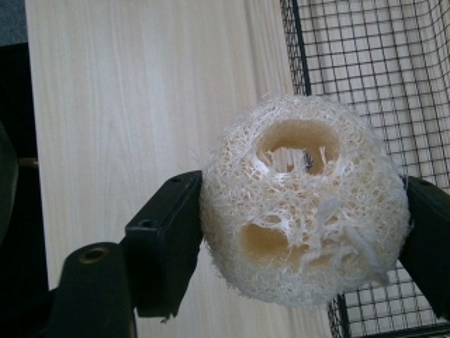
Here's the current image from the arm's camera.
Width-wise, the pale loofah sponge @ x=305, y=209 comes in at 55mm.
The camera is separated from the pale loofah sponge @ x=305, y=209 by 78mm.
